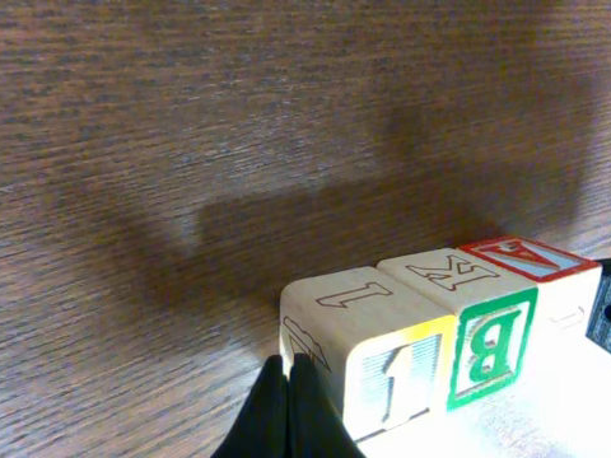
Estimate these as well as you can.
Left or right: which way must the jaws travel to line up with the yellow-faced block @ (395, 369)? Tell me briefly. Aligning the TCP with the yellow-faced block @ (395, 369) requires a shift to the right.
